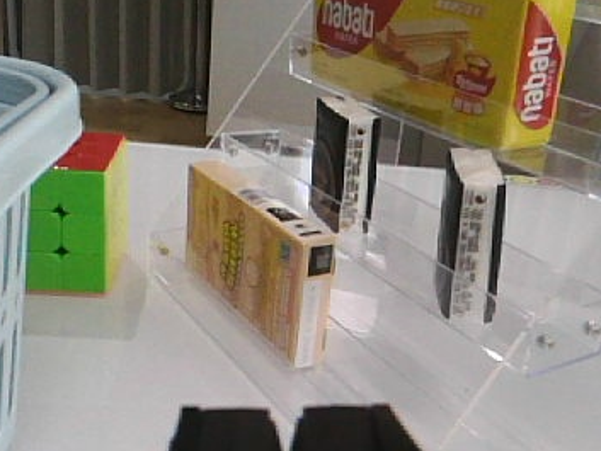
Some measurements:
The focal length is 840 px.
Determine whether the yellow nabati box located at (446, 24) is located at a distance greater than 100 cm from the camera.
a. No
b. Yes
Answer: a.
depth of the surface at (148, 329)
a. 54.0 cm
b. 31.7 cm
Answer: a.
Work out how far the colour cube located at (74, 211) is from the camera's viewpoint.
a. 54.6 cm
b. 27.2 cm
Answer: a.
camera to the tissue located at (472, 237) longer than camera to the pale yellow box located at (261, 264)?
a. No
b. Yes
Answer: a.
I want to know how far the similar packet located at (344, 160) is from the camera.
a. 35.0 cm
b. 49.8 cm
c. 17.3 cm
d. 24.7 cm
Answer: b.
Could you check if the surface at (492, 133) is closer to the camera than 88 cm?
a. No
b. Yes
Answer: b.
